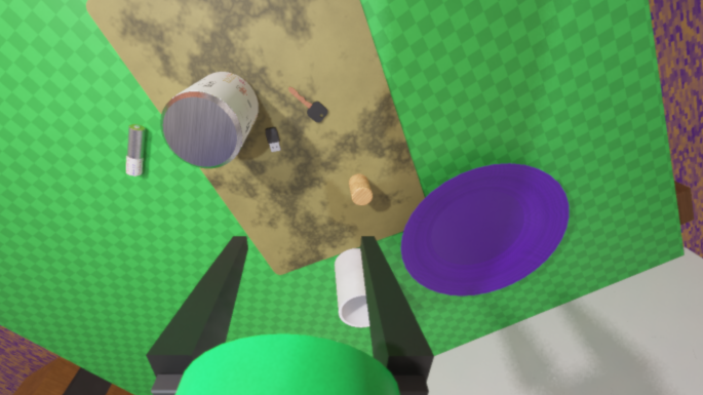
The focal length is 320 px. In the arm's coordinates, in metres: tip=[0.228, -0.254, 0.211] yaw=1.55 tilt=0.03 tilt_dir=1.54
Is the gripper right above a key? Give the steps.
Key: at (313, 107)
Going straight down, the gripper lands at: (308, 111)
Error right in the picture ≈ 0.005 m
Error up in the picture ≈ 0.005 m
Picture right, in the arm's axes = (cos(yaw), sin(yaw)) = (cos(1.55), sin(1.55)) = (0.021, 1.000)
Picture up, in the arm's axes = (-sin(yaw), cos(yaw)) = (-1.000, 0.021)
Move = error right · picture right + error up · picture up = 0.005 · (0.021, 1.000) + 0.005 · (-1.000, 0.021) = (-0.005, 0.005) m
Target = tip + move = (0.228, -0.254) + (-0.005, 0.005) = (0.223, -0.249) m
Length of the move = √((-0.005)² + 0.005²) = 0.007 m
Lined up (within 0.02 m)? 0.007 < 0.02, so yes
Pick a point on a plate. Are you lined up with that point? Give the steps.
Plate: at (484, 229)
Going straight down, the gripper lands at: (308, 111)
Error right in the picture ≈ 0.266 m
Error up in the picture ≈ -0.182 m
Picture right, in the arm's axes = (cos(yaw), sin(yaw)) = (cos(1.55), sin(1.55)) = (0.021, 1.000)
Picture up, in the arm's axes = (-sin(yaw), cos(yaw)) = (-1.000, 0.021)
Move = error right · picture right + error up · picture up = 0.266 · (0.021, 1.000) + (-0.182) · (-1.000, 0.021) = (0.188, 0.262) m
Target = tip + move = (0.228, -0.254) + (0.188, 0.262) = (0.416, 0.008) m
Length of the move = √(0.188² + 0.262²) = 0.322 m
Lined up (within 0.02 m)? 0.322 ≥ 0.02, so no
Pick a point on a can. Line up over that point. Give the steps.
Can: at (209, 120)
Going straight down, the gripper lands at: (308, 111)
Error right in the picture ≈ -0.087 m
Error up in the picture ≈ 0.021 m, ignoring height (the point only appears below the landing spot because of the viewpoint)
Picture right, in the arm's axes = (cos(yaw), sin(yaw)) = (cos(1.55), sin(1.55)) = (0.021, 1.000)
Picture up, in the arm's axes = (-sin(yaw), cos(yaw)) = (-1.000, 0.021)
Move = error right · picture right + error up · picture up = -0.087 · (0.021, 1.000) + 0.021 · (-1.000, 0.021) = (-0.023, -0.087) m
Target = tip + move = (0.228, -0.254) + (-0.023, -0.087) = (0.205, -0.341) m
Length of the move = √((-0.023)² + (-0.087)²) = 0.090 m
Lined up before moving (within 0.02 m)? 0.090 ≥ 0.02, so no
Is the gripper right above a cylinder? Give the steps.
Cylinder: at (360, 190)
Going straight down, the gripper lands at: (308, 111)
Error right in the picture ≈ 0.064 m
Error up in the picture ≈ -0.091 m
Picture right, in the arm's axes = (cos(yaw), sin(yaw)) = (cos(1.55), sin(1.55)) = (0.021, 1.000)
Picture up, in the arm's axes = (-sin(yaw), cos(yaw)) = (-1.000, 0.021)
Move = error right · picture right + error up · picture up = 0.064 · (0.021, 1.000) + (-0.091) · (-1.000, 0.021) = (0.092, 0.062) m
Target = tip + move = (0.228, -0.254) + (0.092, 0.062) = (0.320, -0.192) m
Length of the move = √(0.092² + 0.062²) = 0.111 m
Lined up (within 0.02 m)? 0.111 ≥ 0.02, so no
